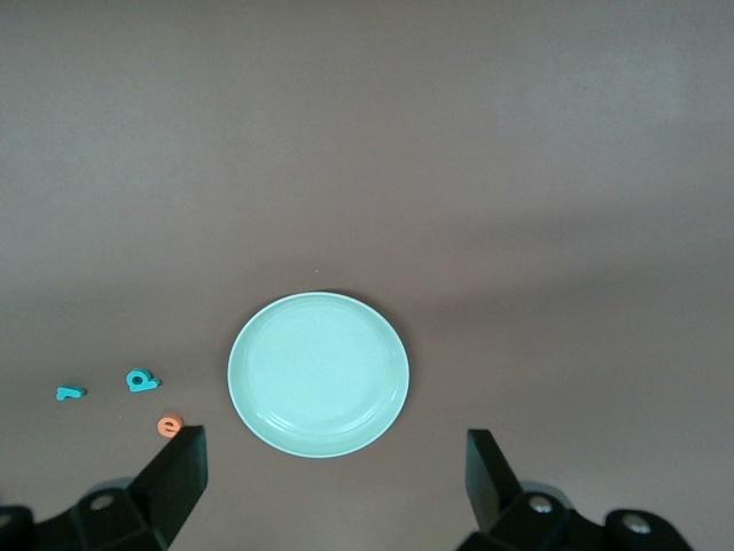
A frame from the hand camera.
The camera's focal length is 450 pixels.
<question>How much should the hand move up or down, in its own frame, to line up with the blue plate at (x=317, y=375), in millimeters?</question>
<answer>down: 93</answer>
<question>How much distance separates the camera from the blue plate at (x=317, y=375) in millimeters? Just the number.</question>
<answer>510</answer>
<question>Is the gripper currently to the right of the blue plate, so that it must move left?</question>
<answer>yes</answer>
